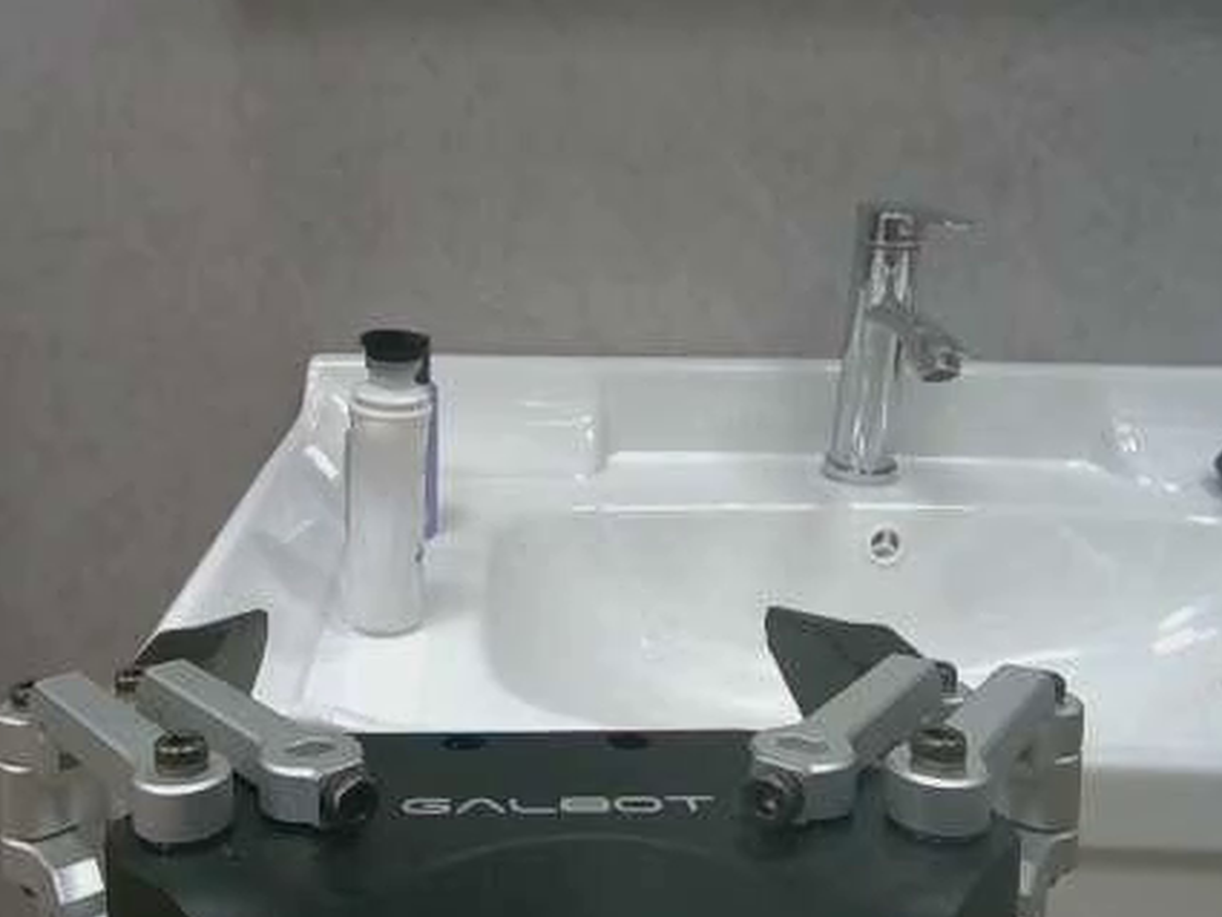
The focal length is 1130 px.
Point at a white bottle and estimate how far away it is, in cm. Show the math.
Position in the image: (389, 403)
Edges: (380, 634), (392, 358)
Apparent size = sqrt((392 - 380)**2 + (634 - 358)**2) = 276 px
Actual size ~ 13.3 cm
Distance from the camera = focal length * actual size / apparent size = 1130 * 13.3 / 276 = 54.5 cm
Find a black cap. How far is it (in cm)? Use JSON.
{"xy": [389, 346], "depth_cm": 52.2}
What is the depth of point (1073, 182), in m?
0.80
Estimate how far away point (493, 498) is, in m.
0.74
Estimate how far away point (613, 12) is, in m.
0.78
